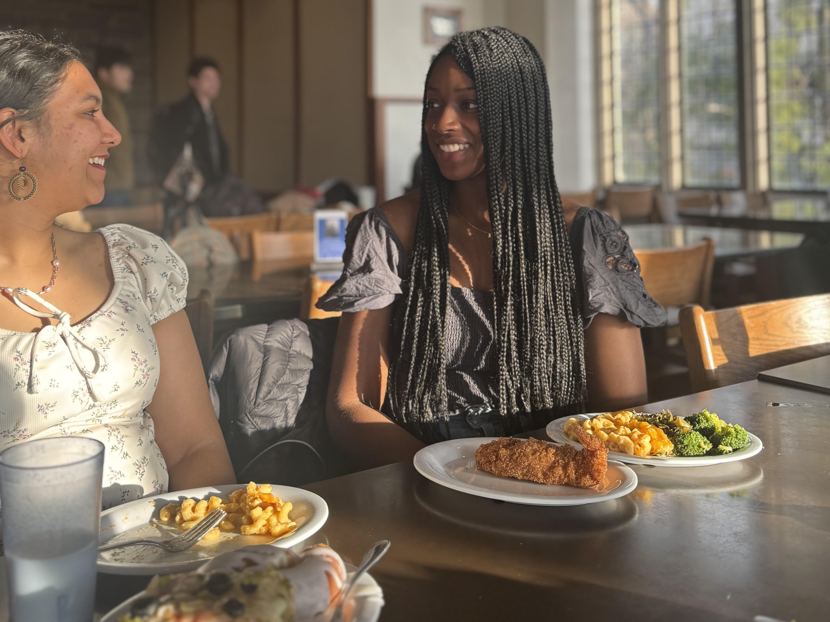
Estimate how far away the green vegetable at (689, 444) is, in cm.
116.9
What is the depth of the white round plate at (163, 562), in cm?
98.6
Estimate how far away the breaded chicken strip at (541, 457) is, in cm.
110.4
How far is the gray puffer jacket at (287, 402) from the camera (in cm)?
167.3
